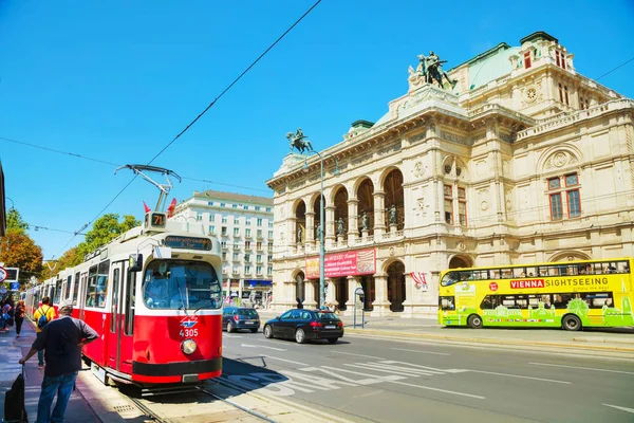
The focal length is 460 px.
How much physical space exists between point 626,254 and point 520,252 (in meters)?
7.58

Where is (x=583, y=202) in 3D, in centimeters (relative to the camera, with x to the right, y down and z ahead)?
(1965, -66, 3369)

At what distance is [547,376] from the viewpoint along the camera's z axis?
10.6m

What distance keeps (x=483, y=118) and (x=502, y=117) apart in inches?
58.1

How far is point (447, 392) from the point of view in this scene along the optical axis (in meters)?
8.82

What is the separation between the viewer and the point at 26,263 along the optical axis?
172 feet

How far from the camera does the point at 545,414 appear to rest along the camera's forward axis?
718cm

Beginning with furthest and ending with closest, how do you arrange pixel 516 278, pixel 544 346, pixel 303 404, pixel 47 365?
pixel 516 278 → pixel 544 346 → pixel 303 404 → pixel 47 365

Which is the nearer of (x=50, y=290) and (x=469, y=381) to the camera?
(x=469, y=381)

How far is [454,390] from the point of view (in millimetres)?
9023

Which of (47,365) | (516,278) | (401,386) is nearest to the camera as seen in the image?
(47,365)

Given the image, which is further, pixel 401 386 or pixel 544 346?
pixel 544 346

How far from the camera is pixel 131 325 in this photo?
8.30 meters

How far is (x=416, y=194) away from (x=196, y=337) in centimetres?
3093

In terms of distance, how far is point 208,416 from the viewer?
7.20 meters

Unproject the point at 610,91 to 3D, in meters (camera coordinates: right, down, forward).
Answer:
(30.69, -12.55, 47.88)

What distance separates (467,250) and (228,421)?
32433 millimetres

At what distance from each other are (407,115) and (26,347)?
30462 millimetres

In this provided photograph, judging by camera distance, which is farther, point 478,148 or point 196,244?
point 478,148

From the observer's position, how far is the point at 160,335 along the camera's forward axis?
26.2ft

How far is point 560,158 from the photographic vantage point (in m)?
35.7

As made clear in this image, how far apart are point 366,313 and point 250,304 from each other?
28.3 metres

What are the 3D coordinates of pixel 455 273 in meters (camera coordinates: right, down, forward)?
(8.39, 3.73, 27.61)
